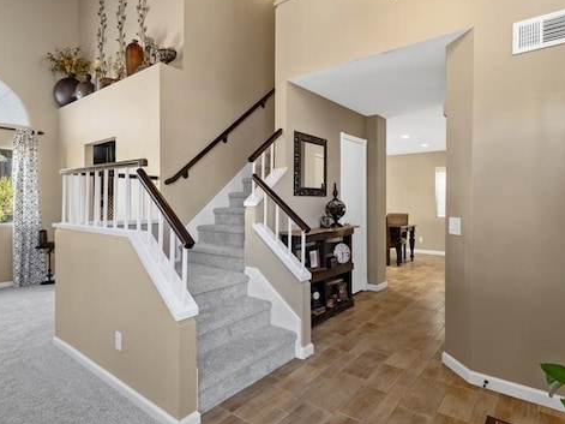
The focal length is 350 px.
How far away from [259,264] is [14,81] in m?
5.02

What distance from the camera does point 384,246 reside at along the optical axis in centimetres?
564

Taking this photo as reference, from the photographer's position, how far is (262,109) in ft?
16.5

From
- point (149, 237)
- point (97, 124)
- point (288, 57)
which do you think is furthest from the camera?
point (97, 124)

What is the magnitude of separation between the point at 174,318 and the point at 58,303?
1840mm

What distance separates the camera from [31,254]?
17.3 ft

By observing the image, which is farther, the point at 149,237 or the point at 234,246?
the point at 234,246

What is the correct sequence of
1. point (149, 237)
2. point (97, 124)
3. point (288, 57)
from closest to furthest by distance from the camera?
point (149, 237)
point (288, 57)
point (97, 124)

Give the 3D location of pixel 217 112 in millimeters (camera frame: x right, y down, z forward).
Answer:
(-849, -1287, 4389)

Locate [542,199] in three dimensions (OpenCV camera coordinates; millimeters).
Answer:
(1769, -88, 2556)

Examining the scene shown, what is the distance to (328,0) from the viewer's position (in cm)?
344

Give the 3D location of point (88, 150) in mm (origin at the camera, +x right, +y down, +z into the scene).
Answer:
(-2941, -926, 4987)

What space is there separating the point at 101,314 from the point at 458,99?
10.8ft

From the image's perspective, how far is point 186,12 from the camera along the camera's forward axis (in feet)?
13.1

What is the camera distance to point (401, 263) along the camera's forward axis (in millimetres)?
8037

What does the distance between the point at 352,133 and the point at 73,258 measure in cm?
392

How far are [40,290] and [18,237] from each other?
891 millimetres

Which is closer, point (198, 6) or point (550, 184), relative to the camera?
point (550, 184)

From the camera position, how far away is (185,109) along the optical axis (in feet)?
13.1

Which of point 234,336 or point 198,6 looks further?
point 198,6

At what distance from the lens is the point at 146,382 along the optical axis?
7.42 feet

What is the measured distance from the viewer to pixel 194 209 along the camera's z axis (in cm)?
410

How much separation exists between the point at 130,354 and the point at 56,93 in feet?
16.2
